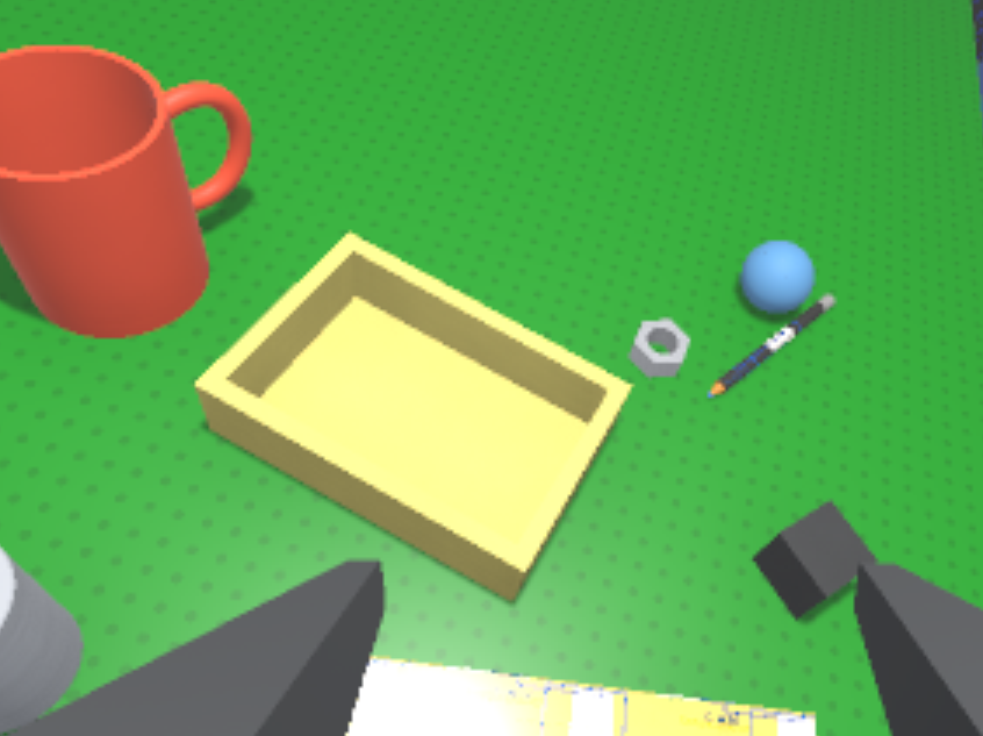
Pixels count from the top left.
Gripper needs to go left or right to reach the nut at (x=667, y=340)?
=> right
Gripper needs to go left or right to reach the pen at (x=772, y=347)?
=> right
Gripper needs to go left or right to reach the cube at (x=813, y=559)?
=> right
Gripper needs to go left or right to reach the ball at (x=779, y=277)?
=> right
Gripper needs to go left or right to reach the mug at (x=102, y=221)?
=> left
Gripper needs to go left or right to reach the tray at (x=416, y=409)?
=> left
